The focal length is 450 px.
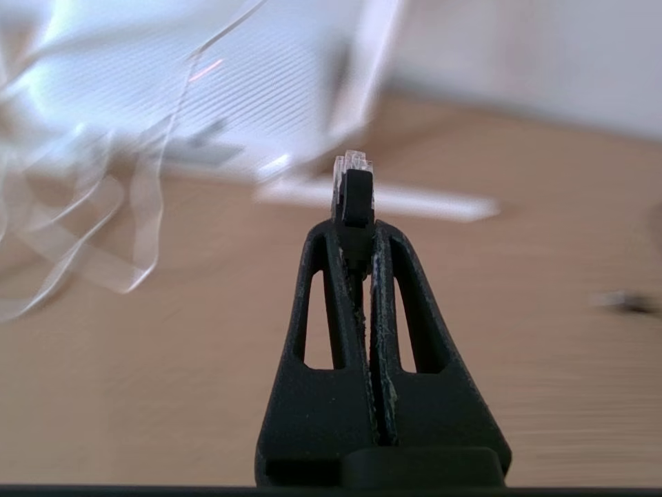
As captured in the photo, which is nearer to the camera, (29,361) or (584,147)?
(29,361)

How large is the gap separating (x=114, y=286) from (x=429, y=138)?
0.259 m

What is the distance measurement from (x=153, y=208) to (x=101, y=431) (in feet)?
0.459

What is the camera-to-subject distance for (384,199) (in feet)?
1.077

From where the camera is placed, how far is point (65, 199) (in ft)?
0.940

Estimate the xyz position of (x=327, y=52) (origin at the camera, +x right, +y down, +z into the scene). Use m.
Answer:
(-0.003, -0.145, 0.334)

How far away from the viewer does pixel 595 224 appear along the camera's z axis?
14.75 inches

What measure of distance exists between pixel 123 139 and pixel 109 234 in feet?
0.207

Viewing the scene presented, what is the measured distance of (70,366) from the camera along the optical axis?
0.248 meters

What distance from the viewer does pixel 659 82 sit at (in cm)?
41.8

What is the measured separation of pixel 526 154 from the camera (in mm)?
389

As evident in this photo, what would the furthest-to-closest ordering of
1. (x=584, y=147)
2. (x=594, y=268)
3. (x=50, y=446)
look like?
(x=584, y=147) > (x=594, y=268) > (x=50, y=446)

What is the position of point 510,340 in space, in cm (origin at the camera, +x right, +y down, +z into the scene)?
(12.1, 6.2, 31.0)

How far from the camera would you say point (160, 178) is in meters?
0.306

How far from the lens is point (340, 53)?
1.084 feet

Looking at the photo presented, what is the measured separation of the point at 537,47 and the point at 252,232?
0.275m

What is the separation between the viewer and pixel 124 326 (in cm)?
26.4

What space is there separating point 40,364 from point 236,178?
166mm

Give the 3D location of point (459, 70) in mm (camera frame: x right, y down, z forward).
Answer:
(107, -150, 385)

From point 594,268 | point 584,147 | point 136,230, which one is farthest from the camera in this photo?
point 584,147

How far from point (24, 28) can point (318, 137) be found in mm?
223

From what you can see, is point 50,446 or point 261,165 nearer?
point 50,446
